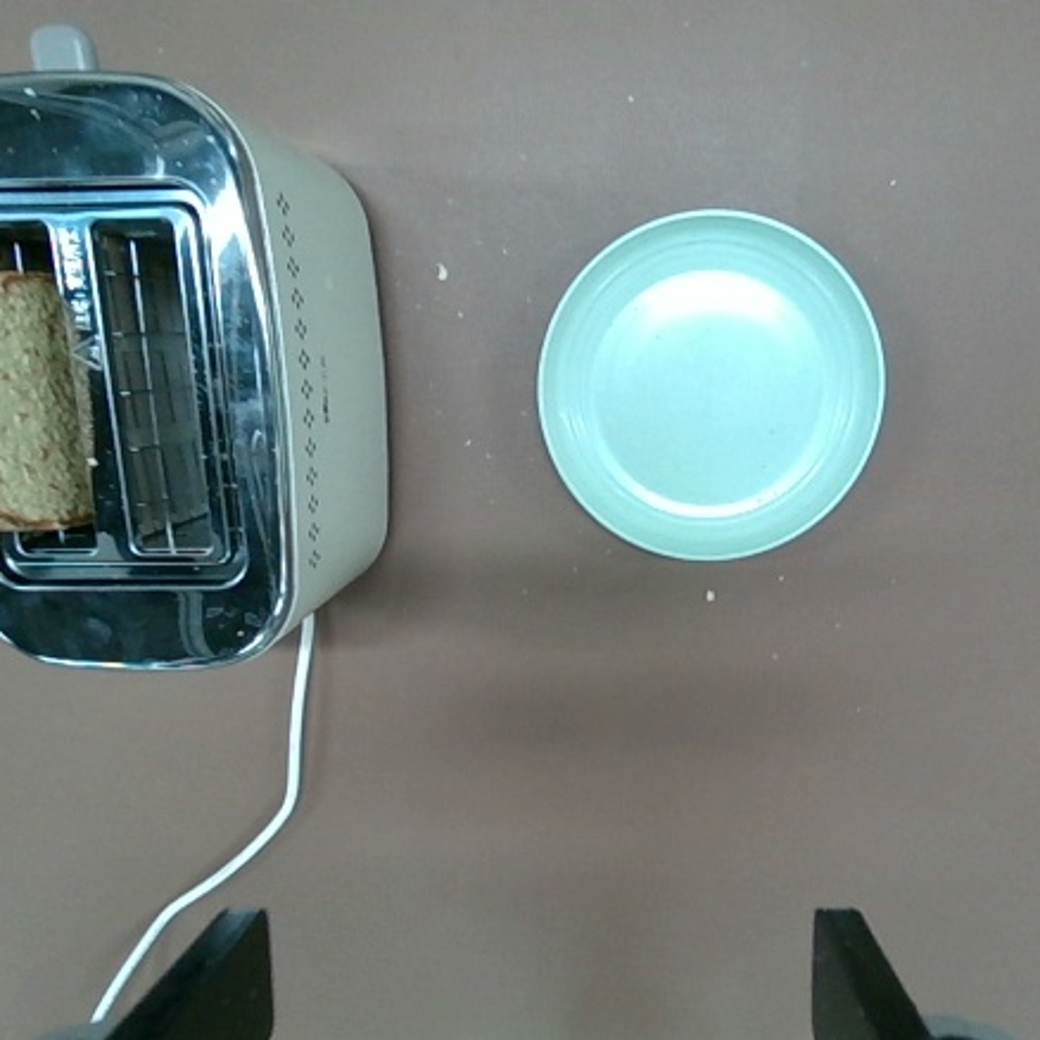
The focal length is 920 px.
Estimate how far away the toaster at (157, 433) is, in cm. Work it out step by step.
Physical size: about 24.4 cm
Edges: (113, 72), (187, 668)
Size in pixels = sqrt((187 - 113)^2 + (668 - 72)^2) = 601 px
Depth = focal length * physical size / size in pixels = 920 * 24.4 / 601 = 37.4 cm
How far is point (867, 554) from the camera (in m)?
0.570
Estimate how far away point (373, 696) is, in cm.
60.7
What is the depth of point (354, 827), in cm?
63.1
